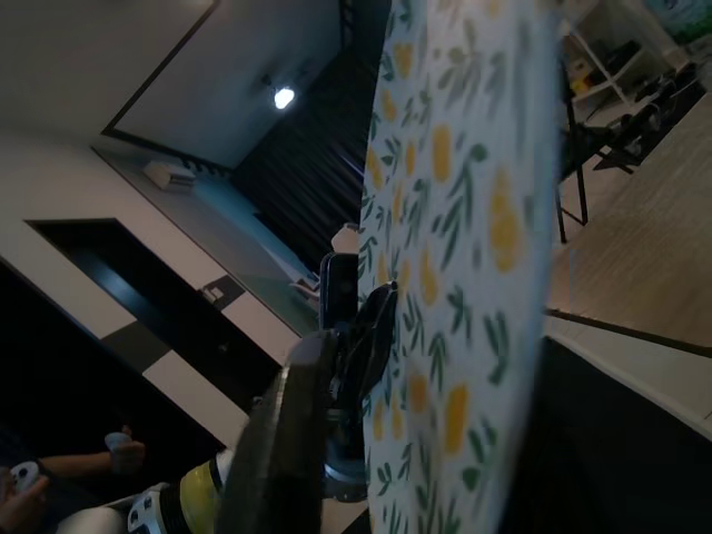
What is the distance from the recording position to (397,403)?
14.8 centimetres

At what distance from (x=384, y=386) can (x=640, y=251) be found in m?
0.287

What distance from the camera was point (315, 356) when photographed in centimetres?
9.0

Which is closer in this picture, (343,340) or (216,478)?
(343,340)

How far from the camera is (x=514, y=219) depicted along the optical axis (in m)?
0.092

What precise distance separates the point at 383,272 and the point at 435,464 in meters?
0.077

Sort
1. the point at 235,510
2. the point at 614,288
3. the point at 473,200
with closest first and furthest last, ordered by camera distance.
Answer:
the point at 235,510, the point at 473,200, the point at 614,288

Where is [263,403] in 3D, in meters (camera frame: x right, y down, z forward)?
(-0.017, 0.025, 0.079)

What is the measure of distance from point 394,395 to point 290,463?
8.7 centimetres

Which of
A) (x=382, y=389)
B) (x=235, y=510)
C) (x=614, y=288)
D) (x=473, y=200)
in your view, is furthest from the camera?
(x=614, y=288)

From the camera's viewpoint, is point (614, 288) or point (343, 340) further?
point (614, 288)

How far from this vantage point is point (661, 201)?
0.360 m

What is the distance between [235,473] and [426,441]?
6.9 cm

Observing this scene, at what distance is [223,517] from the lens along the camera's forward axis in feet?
0.220

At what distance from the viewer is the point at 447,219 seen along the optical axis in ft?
0.395

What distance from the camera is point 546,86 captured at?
87 millimetres

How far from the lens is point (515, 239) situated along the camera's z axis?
0.298 ft

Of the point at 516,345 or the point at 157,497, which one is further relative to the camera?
the point at 157,497

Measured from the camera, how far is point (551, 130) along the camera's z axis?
0.283 feet

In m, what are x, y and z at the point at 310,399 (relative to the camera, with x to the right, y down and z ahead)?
(-0.008, 0.024, 0.078)

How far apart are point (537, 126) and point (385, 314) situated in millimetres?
89

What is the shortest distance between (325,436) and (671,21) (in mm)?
364

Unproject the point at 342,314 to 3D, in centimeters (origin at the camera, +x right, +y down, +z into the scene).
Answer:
(-0.9, 3.3, 27.5)
